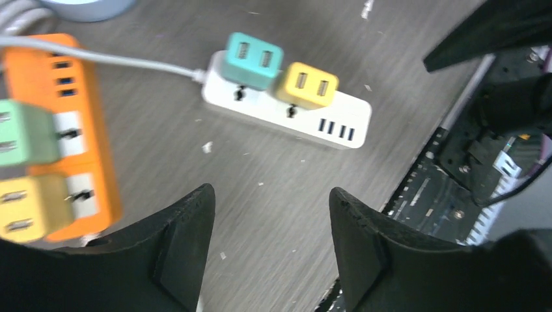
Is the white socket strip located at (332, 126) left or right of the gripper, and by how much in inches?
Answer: right by 2.2
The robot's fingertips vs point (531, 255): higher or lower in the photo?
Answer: higher
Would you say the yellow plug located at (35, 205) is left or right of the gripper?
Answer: left
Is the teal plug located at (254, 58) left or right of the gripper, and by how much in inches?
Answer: left by 0.5
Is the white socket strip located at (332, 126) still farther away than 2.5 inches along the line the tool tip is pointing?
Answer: yes
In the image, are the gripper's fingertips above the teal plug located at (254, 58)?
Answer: no
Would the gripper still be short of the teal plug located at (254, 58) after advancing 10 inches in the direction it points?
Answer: no
